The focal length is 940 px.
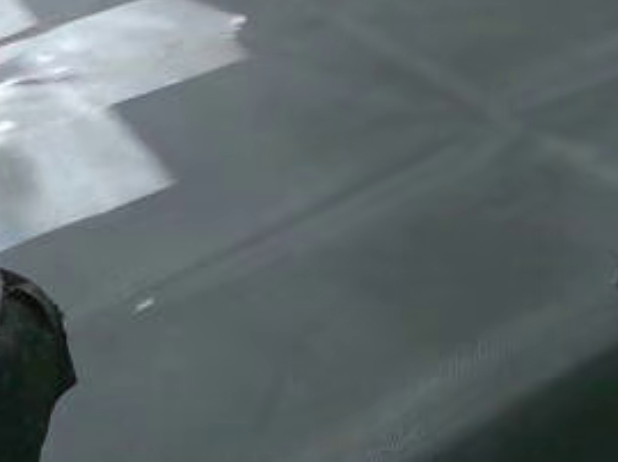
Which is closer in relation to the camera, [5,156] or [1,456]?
[1,456]

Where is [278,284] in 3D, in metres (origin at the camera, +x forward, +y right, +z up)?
(0.231, -0.007, -0.013)

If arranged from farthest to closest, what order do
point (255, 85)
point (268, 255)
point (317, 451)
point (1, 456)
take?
point (255, 85) > point (268, 255) > point (317, 451) > point (1, 456)

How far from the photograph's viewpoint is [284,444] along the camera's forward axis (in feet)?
0.634

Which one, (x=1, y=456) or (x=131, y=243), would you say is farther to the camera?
(x=131, y=243)

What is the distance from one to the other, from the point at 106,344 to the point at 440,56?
0.513 feet

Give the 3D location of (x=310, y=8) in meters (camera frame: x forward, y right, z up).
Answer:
(0.345, 0.001, 0.083)

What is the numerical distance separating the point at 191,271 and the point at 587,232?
10.1 centimetres

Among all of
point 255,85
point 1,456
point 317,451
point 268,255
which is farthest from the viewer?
point 255,85

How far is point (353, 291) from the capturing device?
0.228 metres

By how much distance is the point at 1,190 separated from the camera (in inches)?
10.51

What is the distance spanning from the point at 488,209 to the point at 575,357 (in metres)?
0.058

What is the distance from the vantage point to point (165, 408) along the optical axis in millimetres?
202

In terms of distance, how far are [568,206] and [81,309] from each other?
12.8cm

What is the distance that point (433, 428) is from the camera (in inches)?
7.58

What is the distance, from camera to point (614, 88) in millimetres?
291

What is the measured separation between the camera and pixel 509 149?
0.882ft

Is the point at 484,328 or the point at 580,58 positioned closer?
the point at 484,328

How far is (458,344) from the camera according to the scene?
0.212 m

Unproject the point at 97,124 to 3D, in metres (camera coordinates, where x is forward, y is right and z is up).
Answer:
(0.290, -0.065, 0.033)

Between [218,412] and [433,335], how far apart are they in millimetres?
52

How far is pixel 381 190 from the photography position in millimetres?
257

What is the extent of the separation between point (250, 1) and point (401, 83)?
0.275ft
